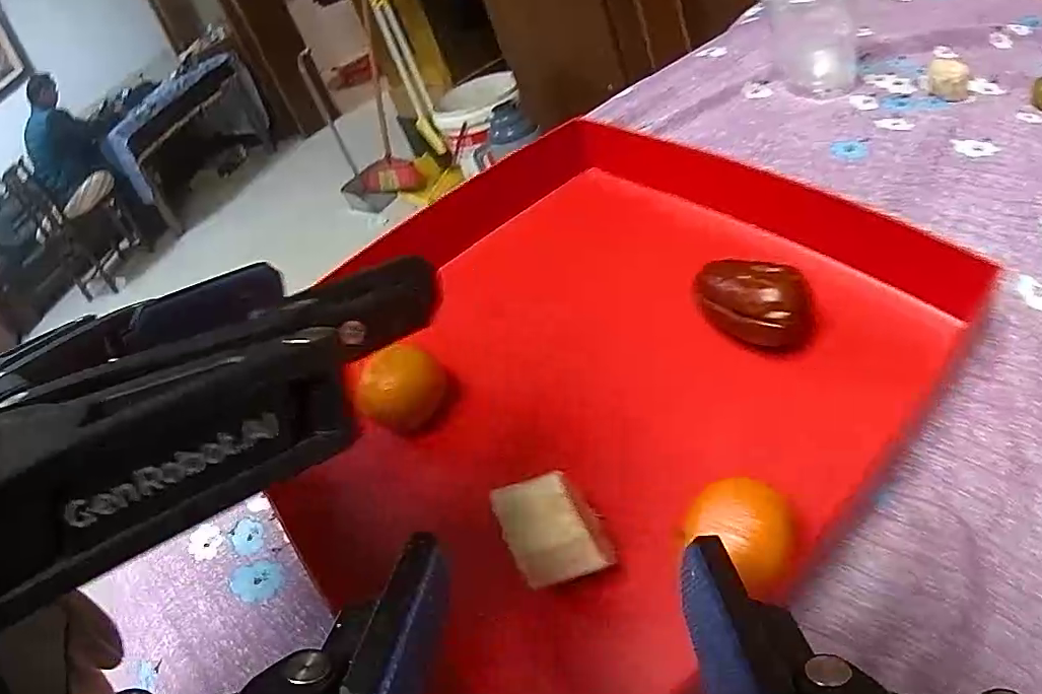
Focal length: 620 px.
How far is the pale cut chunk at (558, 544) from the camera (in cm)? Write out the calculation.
Real size ~ 3.1 cm
Edges: (533, 478), (572, 580)
Size in the image = sqrt((572 - 533)**2 + (580 - 478)**2) = 109 px
Distance from the camera = focal length * real size / size in the image = 620 * 3.1 / 109 = 17.6 cm
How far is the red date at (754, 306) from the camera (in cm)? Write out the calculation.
Real size ~ 3.2 cm
Edges: (754, 261), (754, 350)
Size in the image = 350 - 261 = 89 px
Distance from the camera = focal length * real size / size in the image = 620 * 3.2 / 89 = 22.3 cm
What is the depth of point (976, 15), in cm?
39.7
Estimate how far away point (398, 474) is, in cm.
23.0
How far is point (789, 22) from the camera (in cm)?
33.0
